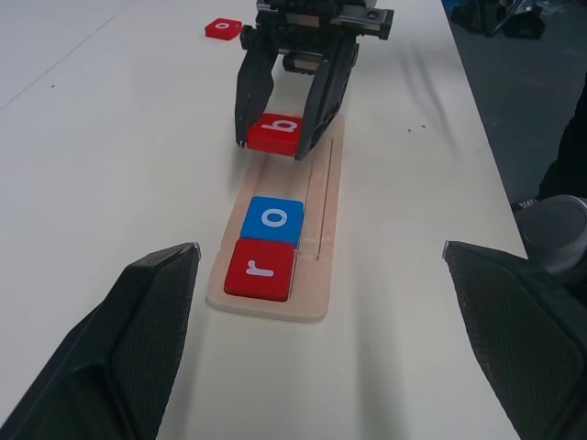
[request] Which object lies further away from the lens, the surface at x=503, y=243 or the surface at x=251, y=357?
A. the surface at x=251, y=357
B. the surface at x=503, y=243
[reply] B. the surface at x=503, y=243
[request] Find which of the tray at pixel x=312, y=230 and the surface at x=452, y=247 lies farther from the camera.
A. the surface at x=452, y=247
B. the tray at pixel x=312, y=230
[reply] B. the tray at pixel x=312, y=230
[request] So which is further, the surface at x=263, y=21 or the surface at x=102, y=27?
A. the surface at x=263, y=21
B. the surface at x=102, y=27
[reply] B. the surface at x=102, y=27
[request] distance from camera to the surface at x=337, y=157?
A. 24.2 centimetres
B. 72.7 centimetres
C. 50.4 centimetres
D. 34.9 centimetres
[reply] A. 24.2 centimetres
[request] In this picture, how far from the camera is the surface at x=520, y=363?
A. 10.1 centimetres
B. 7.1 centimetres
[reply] B. 7.1 centimetres
